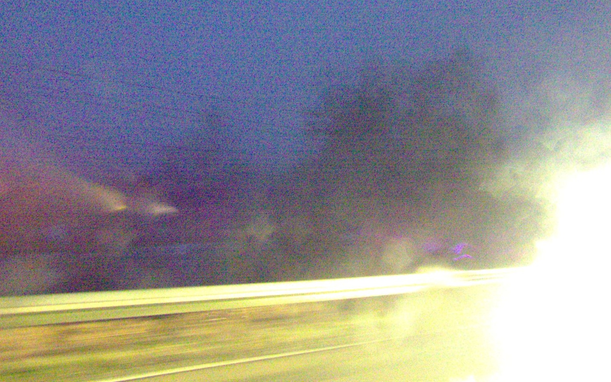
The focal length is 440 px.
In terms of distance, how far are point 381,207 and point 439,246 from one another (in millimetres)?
8195

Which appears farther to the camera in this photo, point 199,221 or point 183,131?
point 183,131

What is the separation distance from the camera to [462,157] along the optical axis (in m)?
32.6

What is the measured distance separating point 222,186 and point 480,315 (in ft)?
64.0

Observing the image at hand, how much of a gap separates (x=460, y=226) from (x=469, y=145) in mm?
6275

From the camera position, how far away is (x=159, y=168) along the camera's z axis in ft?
89.3

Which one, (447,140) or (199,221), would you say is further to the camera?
(447,140)

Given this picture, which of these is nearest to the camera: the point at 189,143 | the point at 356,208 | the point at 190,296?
the point at 190,296

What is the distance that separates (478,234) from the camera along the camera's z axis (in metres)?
37.5

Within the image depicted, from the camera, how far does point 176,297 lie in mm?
5359

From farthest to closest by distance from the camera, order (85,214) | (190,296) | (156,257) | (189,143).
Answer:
1. (156,257)
2. (189,143)
3. (85,214)
4. (190,296)

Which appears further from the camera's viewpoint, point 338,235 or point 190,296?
point 338,235

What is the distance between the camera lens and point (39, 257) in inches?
1155

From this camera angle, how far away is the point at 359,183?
30686 millimetres

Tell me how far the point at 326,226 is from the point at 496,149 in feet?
45.4

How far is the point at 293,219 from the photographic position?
1093 inches

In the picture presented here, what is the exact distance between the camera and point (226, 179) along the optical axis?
2652 cm

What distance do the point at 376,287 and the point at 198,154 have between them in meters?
20.7

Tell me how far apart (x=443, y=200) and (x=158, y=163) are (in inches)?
878

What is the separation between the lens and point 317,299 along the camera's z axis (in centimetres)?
763

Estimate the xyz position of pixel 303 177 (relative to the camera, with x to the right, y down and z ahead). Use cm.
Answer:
(-12, -82, 2776)

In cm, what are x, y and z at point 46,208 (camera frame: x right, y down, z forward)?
(-1877, 125, 3238)

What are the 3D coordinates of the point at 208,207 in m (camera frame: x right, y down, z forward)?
(-5.77, 0.97, 26.28)
